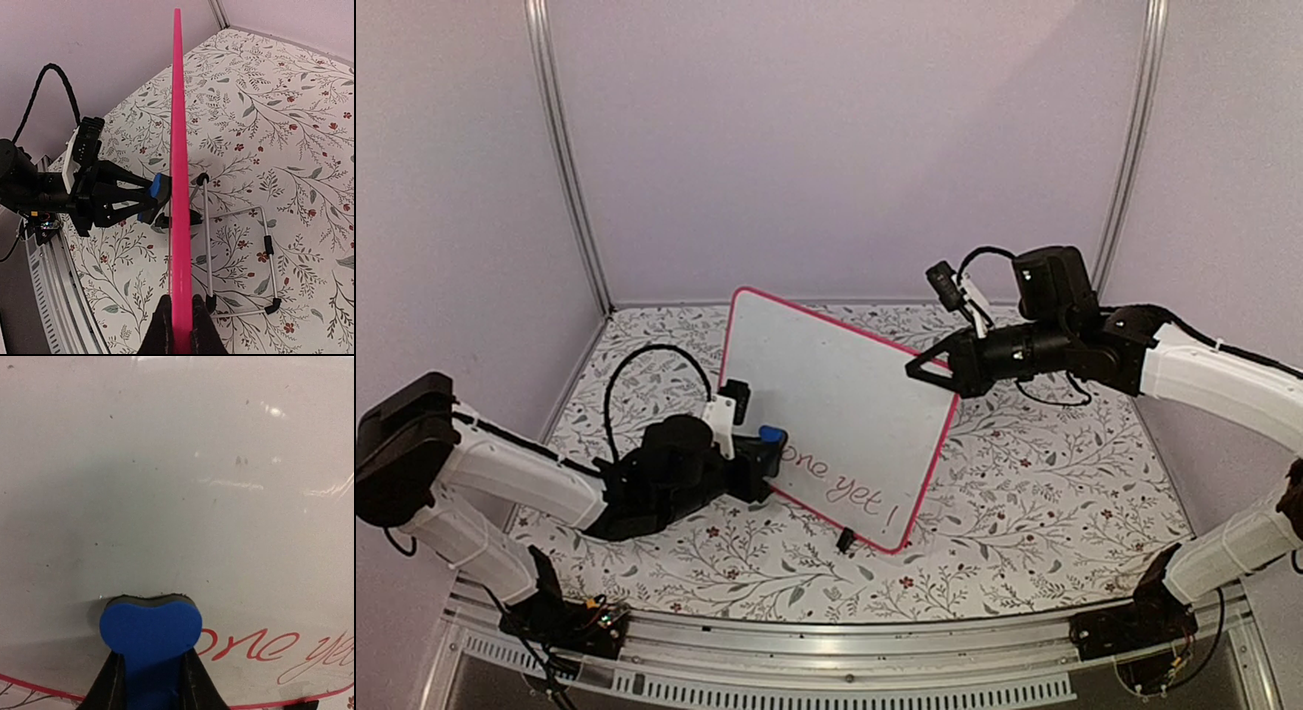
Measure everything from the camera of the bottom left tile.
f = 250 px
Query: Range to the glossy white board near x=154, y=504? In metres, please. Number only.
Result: 0.087
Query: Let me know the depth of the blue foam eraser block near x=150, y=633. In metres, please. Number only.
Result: 0.083
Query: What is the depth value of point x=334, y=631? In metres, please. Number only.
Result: 0.131
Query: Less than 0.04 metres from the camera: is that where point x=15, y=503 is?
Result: No
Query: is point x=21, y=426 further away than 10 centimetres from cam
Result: No
